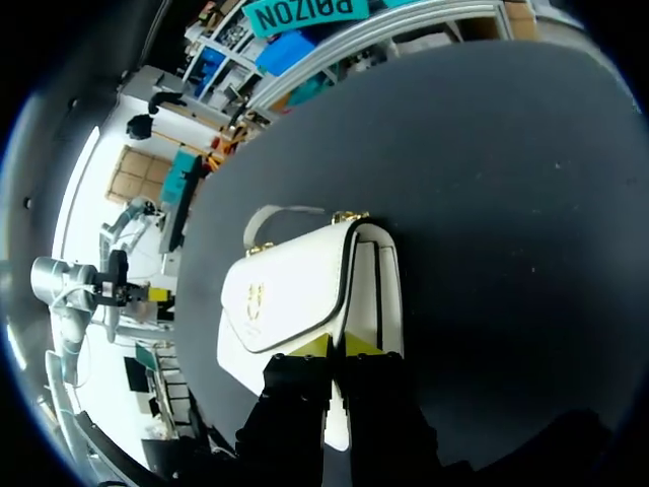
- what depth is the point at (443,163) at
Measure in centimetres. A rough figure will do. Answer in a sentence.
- The point at (443,163) sits about 15 cm away.
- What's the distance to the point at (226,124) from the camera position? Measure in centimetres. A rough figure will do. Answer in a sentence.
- It's about 274 cm away.
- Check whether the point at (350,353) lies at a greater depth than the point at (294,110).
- No
